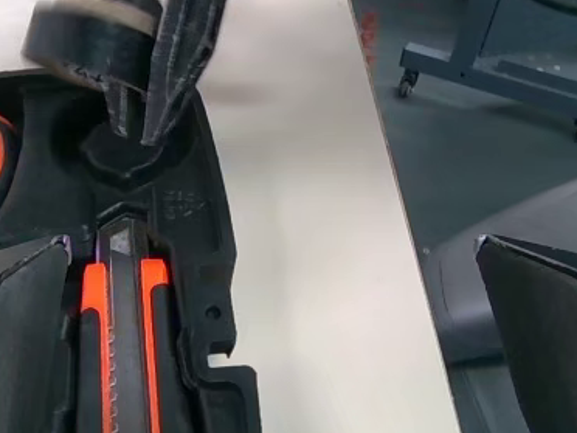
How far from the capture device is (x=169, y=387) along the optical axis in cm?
17.6

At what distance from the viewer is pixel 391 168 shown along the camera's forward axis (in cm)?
26.1

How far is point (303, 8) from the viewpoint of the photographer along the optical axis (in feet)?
1.067

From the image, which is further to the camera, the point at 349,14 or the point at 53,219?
the point at 349,14

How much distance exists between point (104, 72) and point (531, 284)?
151mm

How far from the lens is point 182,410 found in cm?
17.3

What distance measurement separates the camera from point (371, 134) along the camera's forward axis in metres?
0.272

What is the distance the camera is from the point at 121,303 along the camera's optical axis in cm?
19.1

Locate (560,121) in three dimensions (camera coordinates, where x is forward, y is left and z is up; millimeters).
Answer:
(1253, -527, 185)

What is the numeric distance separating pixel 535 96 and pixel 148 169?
112.0 centimetres

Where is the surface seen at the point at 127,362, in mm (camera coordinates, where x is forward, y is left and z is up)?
(178, 48, -43)

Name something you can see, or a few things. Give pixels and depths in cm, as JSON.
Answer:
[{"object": "orange-black utility knife", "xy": [124, 424], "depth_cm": 16.8}, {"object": "small dark tape roll", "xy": [81, 34], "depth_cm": 19.4}]

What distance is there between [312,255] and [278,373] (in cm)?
4.9

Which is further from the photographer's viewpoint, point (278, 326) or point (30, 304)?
point (278, 326)

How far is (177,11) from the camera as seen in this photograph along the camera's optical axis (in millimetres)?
193

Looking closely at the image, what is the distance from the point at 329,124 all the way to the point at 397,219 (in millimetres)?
56

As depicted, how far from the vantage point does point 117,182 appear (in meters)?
0.224

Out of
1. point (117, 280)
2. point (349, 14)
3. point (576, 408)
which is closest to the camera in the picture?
point (576, 408)
